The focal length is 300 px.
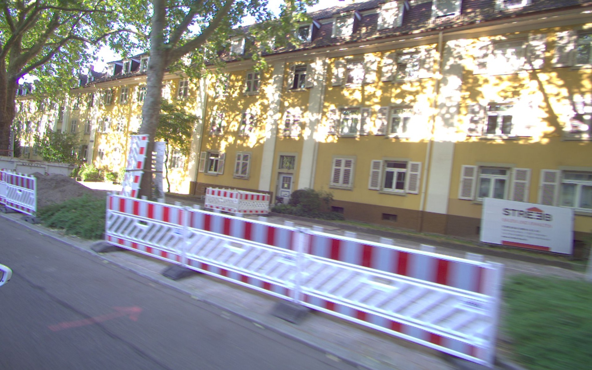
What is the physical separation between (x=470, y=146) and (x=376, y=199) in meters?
5.14

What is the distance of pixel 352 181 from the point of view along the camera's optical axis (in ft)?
57.4

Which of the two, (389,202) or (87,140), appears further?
(87,140)

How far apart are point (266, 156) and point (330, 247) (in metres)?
12.5

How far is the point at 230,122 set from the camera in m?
22.8

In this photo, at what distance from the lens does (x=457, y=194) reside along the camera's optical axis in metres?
14.8

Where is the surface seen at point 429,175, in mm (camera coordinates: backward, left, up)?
(-15441, -6712, 870)

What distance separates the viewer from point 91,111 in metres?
34.8

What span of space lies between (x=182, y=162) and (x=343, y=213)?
14.7 metres

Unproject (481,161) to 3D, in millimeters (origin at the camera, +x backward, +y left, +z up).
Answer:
(-14333, -8652, 1430)

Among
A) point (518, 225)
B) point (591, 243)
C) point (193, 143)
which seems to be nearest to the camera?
point (591, 243)

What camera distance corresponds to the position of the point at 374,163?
55.4 ft

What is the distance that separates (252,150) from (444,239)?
13.6 meters

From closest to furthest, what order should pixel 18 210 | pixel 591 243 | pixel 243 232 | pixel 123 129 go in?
pixel 243 232 → pixel 18 210 → pixel 591 243 → pixel 123 129

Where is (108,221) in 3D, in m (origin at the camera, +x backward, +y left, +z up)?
(-5.95, 3.70, -0.53)

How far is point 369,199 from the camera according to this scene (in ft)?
55.6

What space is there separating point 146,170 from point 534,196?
605 inches

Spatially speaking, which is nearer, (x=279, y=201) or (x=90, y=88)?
(x=279, y=201)

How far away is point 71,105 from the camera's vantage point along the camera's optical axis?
123 feet

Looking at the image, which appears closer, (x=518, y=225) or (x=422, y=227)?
(x=518, y=225)

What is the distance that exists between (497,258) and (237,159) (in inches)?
660

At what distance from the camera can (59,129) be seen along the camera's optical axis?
3822 centimetres

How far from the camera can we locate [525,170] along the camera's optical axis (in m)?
13.4
